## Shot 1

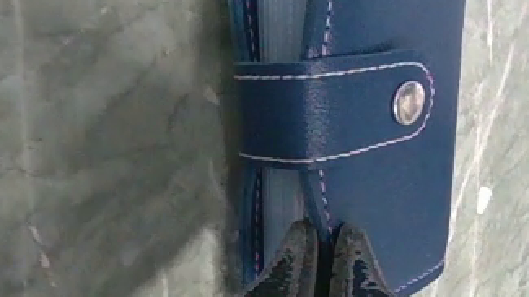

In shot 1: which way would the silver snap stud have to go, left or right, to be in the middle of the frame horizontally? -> left
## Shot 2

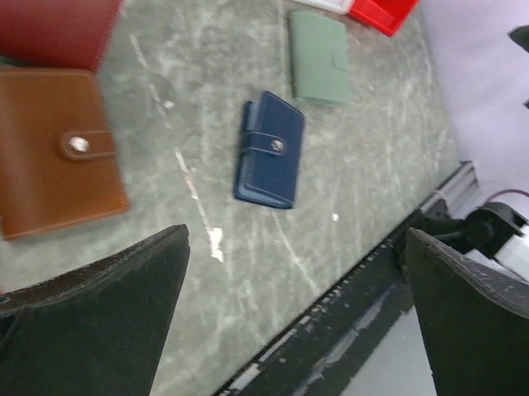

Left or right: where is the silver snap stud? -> left
